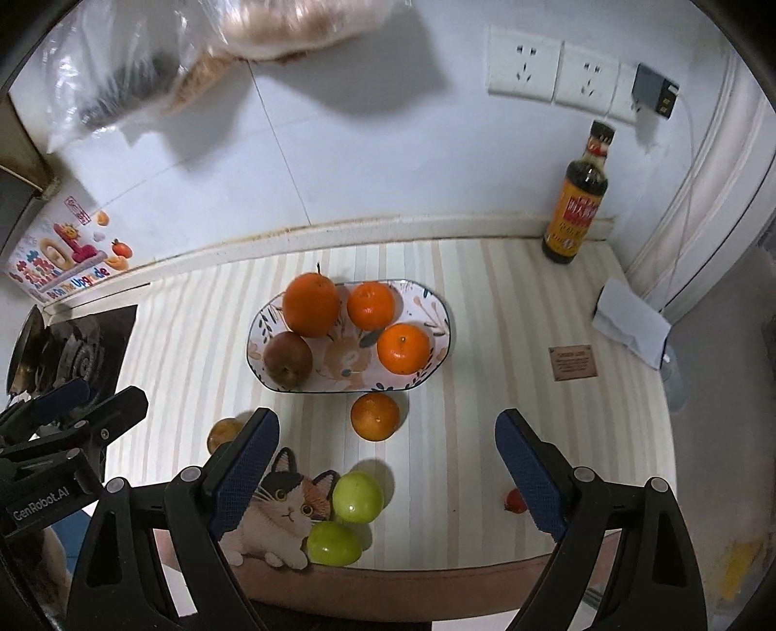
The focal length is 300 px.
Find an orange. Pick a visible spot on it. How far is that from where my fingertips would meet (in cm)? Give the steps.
Where the fingertips would meet: at (388, 413), depth ≈ 12.9 cm
Orange: at (370, 303), depth ≈ 37.0 cm
Forward = object depth − fingertip depth = 37.0 − 12.9 = 24.1 cm
Right of the fingertips ≈ -2.0 cm
Down from the fingertips ≈ -6.9 cm
Total distance = √(forward² + right² + down²) = √(24.1² + (-2.0)² + (-6.9)²) = 25.1 cm
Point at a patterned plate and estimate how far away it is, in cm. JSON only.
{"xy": [346, 364], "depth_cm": 38.8}
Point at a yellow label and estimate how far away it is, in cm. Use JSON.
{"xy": [577, 207], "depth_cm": 32.7}
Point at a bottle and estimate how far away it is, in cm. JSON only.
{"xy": [586, 185], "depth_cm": 29.5}
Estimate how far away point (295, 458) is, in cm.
34.5
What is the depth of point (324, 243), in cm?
48.6
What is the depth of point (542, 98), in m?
0.247
